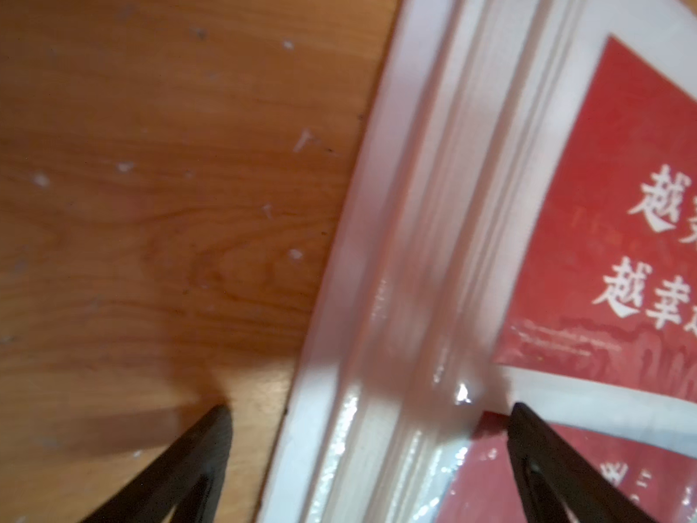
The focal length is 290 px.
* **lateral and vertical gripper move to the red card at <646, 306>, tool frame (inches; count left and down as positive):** -4.1, -0.9
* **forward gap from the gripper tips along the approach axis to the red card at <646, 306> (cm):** 2.7
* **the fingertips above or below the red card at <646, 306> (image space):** below
